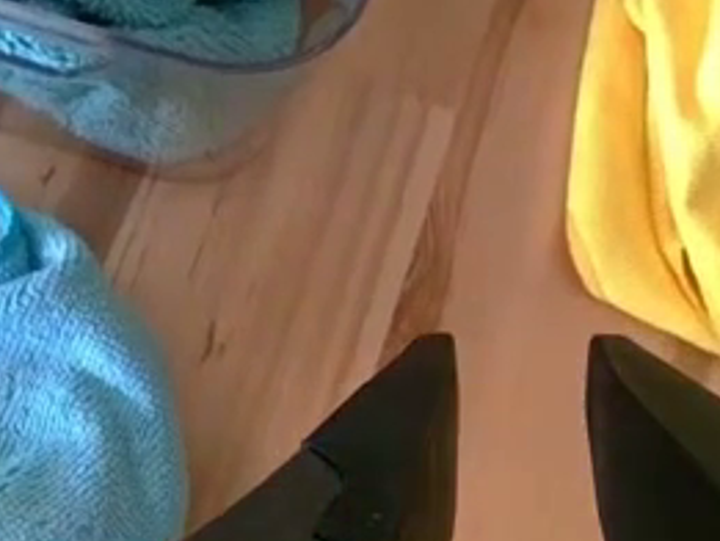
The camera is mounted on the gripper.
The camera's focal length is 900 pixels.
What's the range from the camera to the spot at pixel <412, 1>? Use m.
The depth is 0.315 m.

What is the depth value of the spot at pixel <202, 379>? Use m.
Estimated at 0.270 m.

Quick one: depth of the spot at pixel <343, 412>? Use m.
0.083 m.

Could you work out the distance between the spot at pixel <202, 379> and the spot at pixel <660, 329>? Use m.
It comes to 0.155 m.

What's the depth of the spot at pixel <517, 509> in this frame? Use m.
Roughly 0.280 m from the viewpoint.

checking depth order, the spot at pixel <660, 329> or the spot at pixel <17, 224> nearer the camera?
Looks like the spot at pixel <17, 224>.

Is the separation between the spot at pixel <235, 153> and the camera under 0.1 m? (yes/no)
no

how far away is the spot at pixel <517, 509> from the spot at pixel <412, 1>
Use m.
Best guess: 0.177 m.

